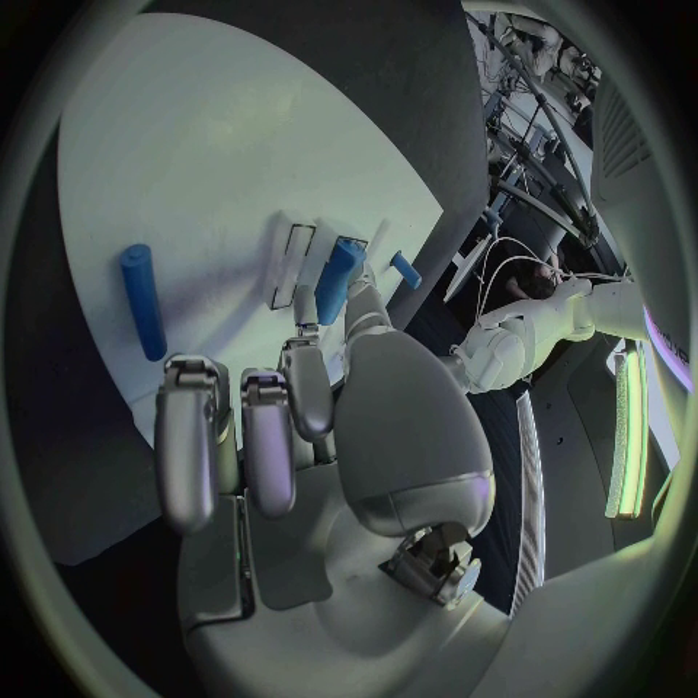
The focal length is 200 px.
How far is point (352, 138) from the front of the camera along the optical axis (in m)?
0.099

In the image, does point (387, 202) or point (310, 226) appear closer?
point (310, 226)

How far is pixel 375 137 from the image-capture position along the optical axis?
4.28 inches

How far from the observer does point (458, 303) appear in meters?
2.004

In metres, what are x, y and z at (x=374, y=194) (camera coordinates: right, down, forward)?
(0.026, -0.106, 0.147)

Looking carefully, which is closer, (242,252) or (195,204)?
(195,204)

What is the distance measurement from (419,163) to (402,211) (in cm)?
4.7

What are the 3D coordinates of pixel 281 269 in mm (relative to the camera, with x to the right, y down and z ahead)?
(-40, -40, 116)

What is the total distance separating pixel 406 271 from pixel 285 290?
0.528 feet

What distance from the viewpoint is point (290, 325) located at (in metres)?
0.187

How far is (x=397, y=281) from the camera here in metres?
0.322

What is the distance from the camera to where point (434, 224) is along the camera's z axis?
281mm

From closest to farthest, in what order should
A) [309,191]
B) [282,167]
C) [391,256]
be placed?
[282,167], [309,191], [391,256]

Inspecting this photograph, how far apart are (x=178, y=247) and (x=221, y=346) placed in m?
0.075

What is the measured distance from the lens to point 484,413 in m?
1.613

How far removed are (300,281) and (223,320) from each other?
5.9 cm

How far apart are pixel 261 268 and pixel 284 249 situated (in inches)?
0.86

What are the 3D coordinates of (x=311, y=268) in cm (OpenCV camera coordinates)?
(-2.4, -4.6, 13.7)

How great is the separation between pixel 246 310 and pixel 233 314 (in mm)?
10

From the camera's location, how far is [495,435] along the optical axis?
1.526m

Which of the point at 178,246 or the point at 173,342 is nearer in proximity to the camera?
the point at 178,246

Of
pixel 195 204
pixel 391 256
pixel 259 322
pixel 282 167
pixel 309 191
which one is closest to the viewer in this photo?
pixel 195 204

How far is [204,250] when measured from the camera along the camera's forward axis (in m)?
0.082
